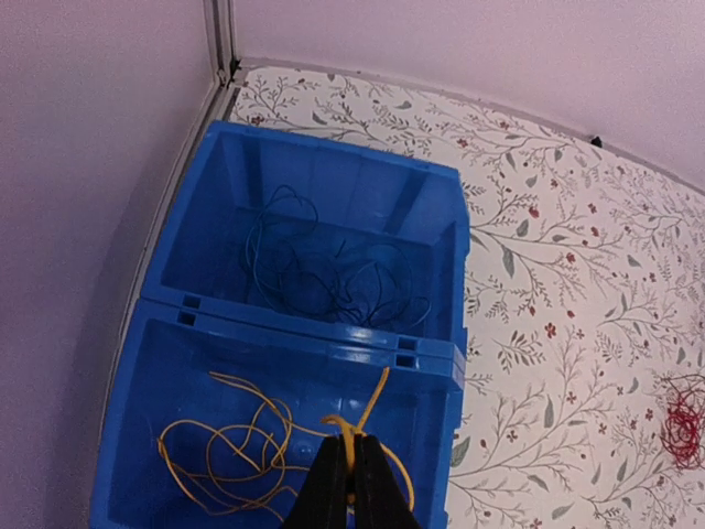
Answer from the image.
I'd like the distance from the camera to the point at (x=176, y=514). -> 209mm
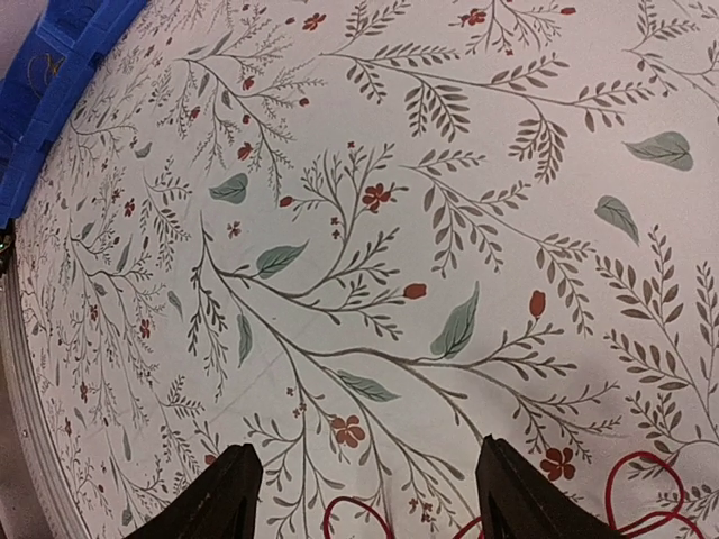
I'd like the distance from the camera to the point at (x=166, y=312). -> 224mm
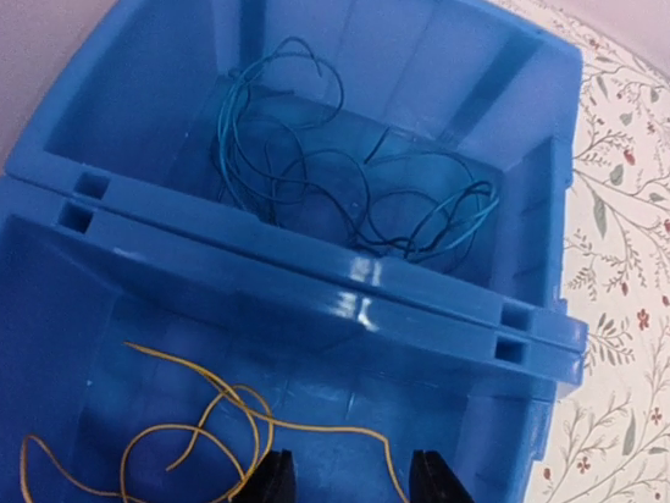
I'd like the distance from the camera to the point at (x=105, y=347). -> 192mm
